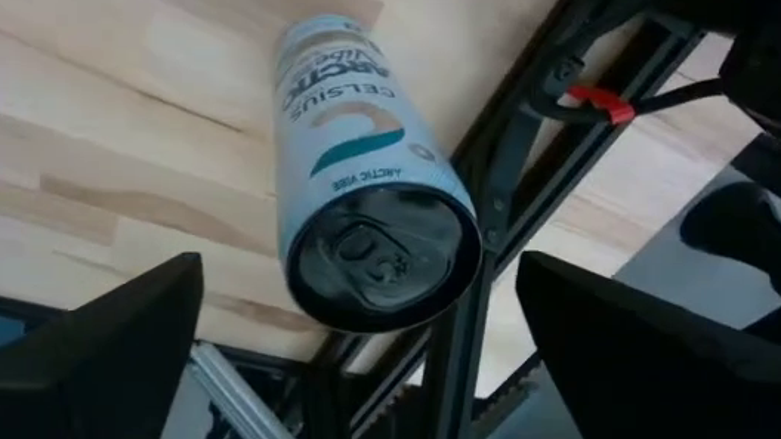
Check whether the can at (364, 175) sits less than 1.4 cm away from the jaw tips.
Nope

